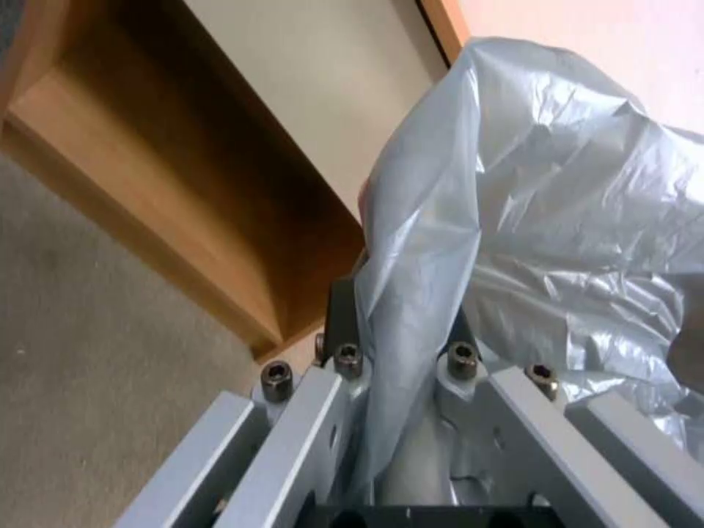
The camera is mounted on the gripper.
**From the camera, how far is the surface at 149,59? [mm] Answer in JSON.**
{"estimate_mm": 510}

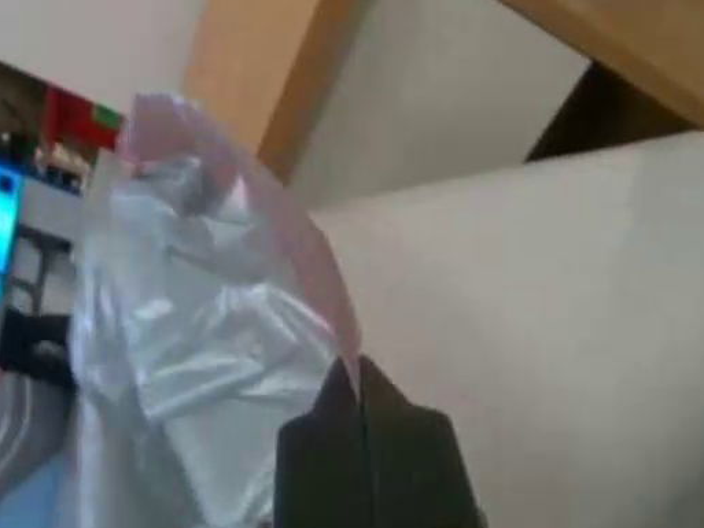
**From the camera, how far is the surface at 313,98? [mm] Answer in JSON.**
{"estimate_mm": 413}

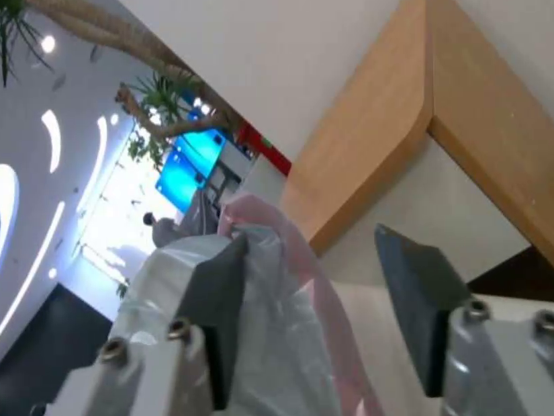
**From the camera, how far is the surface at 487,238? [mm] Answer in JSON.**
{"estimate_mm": 359}

